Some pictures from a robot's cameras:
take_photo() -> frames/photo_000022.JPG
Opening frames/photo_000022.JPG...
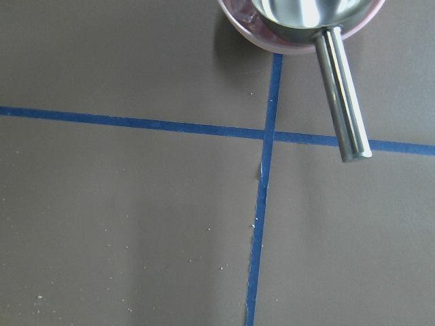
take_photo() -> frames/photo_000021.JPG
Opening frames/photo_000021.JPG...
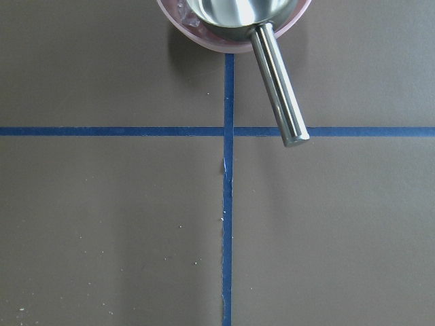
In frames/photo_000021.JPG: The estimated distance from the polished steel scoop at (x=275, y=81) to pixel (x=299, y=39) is 13.3 centimeters.
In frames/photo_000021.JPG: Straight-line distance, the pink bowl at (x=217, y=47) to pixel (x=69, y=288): 30.5 centimeters.
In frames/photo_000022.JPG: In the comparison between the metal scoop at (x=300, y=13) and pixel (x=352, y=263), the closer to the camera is the metal scoop at (x=300, y=13).
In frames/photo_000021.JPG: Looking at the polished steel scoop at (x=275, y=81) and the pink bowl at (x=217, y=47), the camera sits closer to the polished steel scoop.
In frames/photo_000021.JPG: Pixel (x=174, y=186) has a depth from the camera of 34.4 centimeters.
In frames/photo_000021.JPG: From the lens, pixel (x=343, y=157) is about 33.3 centimeters away.
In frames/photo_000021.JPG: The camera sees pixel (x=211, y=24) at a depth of 25.0 centimeters.
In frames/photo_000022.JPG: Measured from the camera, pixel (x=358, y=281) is 31.8 centimeters away.
